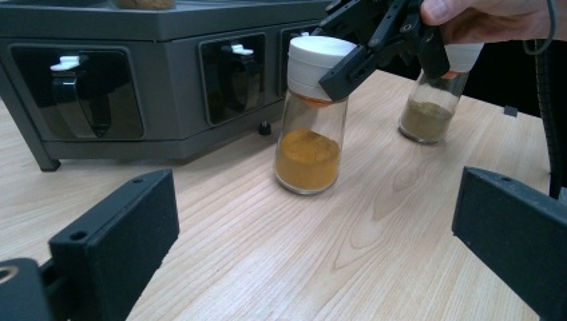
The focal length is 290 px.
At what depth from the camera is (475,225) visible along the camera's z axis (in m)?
0.086

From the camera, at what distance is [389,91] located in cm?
58.9

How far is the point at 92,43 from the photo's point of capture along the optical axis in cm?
23.6

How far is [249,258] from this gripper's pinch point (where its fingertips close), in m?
0.143

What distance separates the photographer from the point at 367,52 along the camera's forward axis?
221 millimetres

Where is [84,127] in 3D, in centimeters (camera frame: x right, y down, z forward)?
(-17.2, -2.9, 24.9)

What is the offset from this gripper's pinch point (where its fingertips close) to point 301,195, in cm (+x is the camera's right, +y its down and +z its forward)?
(0.9, 2.8, 18.7)

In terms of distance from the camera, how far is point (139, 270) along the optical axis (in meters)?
0.072

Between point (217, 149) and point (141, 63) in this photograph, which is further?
point (217, 149)

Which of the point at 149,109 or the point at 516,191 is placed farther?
the point at 149,109

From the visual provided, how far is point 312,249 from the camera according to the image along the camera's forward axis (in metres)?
0.245

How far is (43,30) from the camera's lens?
0.751ft

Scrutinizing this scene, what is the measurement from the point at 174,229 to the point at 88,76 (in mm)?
213

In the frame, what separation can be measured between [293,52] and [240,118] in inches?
5.38

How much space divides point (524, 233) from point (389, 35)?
19.1 cm

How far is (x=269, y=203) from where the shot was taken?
28.8cm

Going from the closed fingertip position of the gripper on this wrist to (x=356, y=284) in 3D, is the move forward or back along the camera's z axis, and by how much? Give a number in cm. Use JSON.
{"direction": "forward", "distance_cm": 10.7}

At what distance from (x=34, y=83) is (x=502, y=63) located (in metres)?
0.823

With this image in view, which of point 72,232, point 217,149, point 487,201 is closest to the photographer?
point 72,232

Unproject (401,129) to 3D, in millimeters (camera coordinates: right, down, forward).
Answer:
(174, -47, 428)

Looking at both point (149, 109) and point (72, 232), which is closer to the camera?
point (72, 232)

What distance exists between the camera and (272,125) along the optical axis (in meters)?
0.422

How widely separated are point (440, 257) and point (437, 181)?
0.392ft

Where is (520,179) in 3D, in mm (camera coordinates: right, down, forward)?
(291, 23, 353)

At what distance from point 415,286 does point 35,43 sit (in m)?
0.357

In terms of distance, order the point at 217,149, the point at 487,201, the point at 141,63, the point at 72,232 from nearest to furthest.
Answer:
1. the point at 72,232
2. the point at 487,201
3. the point at 141,63
4. the point at 217,149

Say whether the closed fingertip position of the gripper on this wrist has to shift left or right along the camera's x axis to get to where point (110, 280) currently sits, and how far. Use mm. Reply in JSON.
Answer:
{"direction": "left", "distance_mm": 46}
